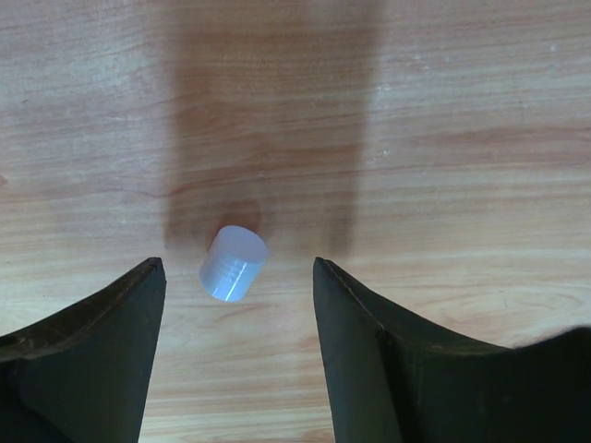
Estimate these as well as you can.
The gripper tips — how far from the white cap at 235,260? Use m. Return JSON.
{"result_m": 0.014}
